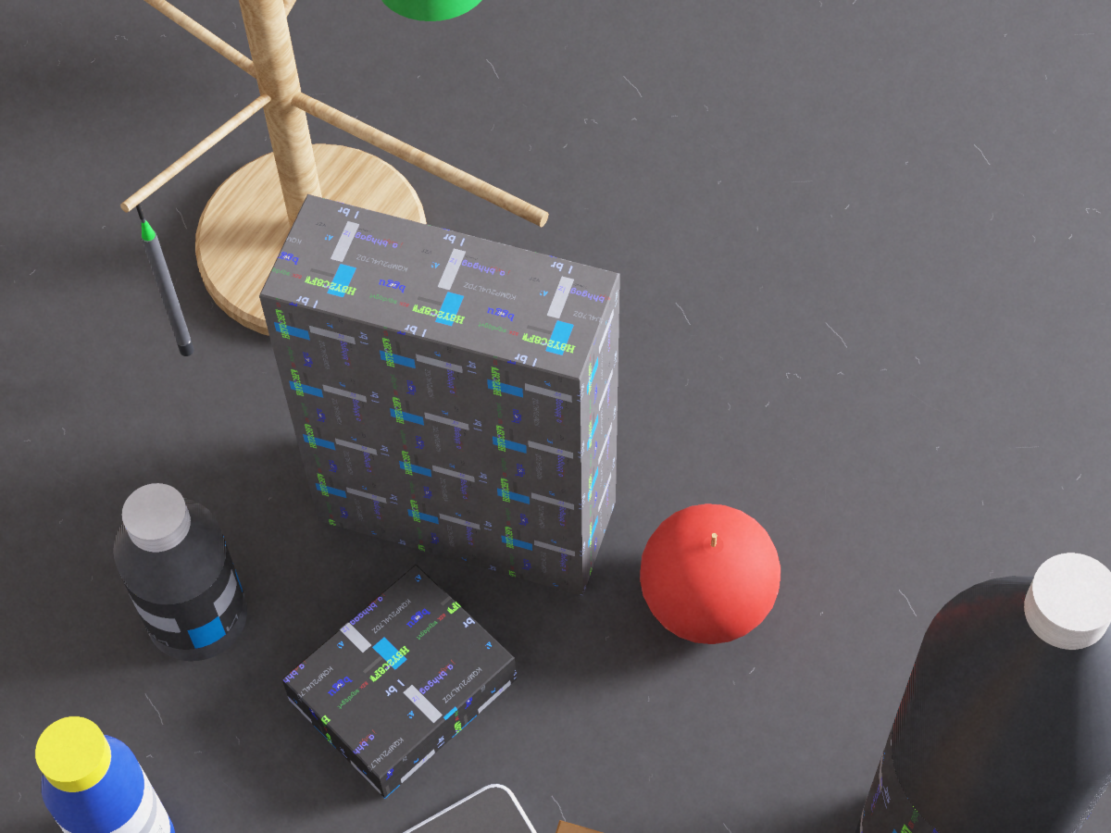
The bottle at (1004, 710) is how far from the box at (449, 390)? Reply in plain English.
I'd say 0.295 m.
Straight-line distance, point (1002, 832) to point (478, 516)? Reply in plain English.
Somewhere around 0.322 m.
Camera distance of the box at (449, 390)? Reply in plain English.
It's roughly 0.889 m from the lens.
